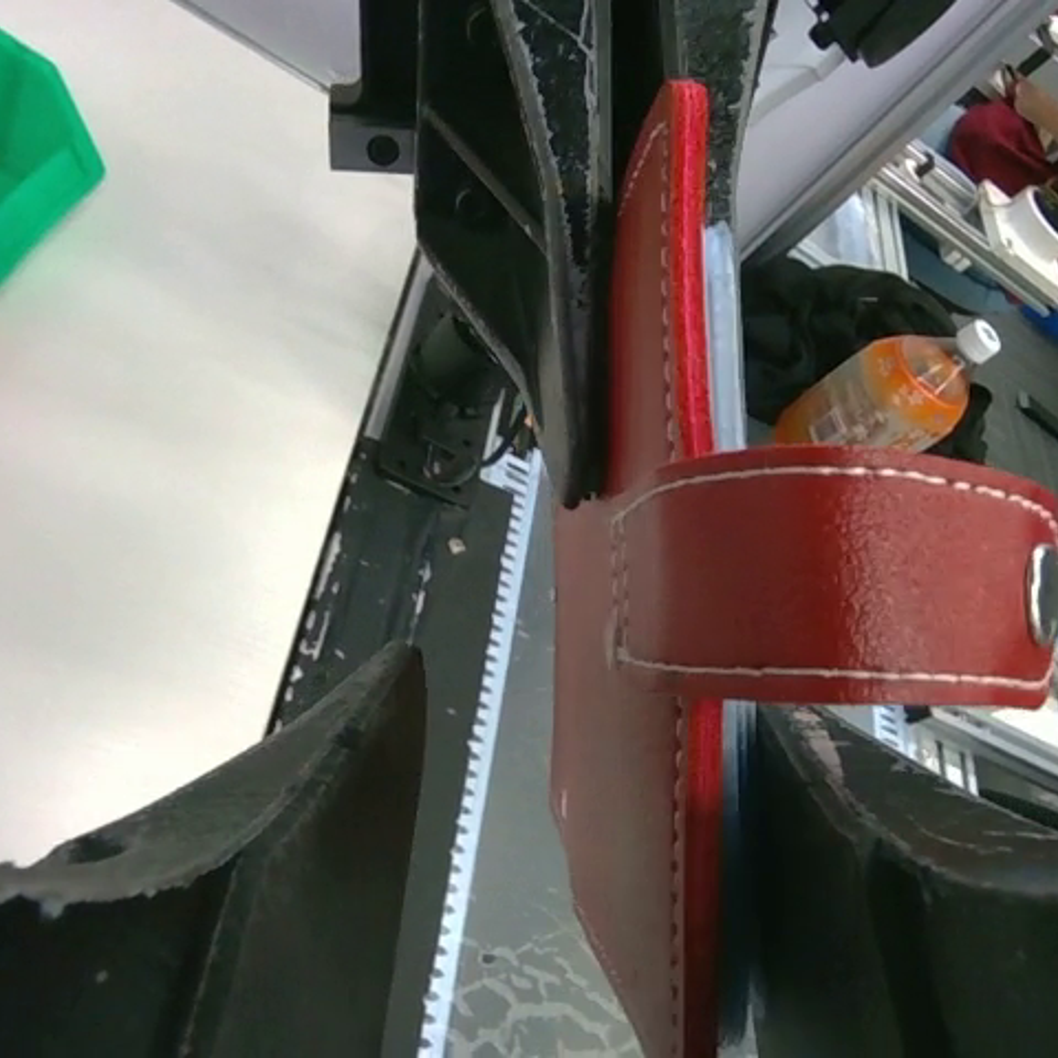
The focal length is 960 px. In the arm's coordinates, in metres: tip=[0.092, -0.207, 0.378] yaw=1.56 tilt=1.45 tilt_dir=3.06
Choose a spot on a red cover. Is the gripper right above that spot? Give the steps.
Red cover: pixel (787, 574)
Spot straight below the gripper: (565, 652)
Offset right in the image ≈ -0.019 m, after correcting for the viewing angle (in raw pixels, the point is right of the landing spot)
Offset up in the image ≈ -0.023 m, after correcting for the viewing angle (in raw pixels, the point is above the landing spot)
Image right, in the arm's axes = (cos(yaw), sin(yaw)) = (cos(1.56), sin(1.56)) = (0.011, 1.000)
Image up, in the arm's axes = (-sin(yaw), cos(yaw)) = (-1.000, 0.011)
Move = offset right · image right + offset up · image up = -0.019 · (0.011, 1.000) + (-0.023) · (-1.000, 0.011) = (0.023, -0.019) m
Target = tip + move = (0.092, -0.207) + (0.023, -0.019) = (0.115, -0.226) m
Distance to move = √(0.023² + (-0.019)²) = 0.030 m
Lined up (within 0.02 m)? 0.030 ≥ 0.02, so no
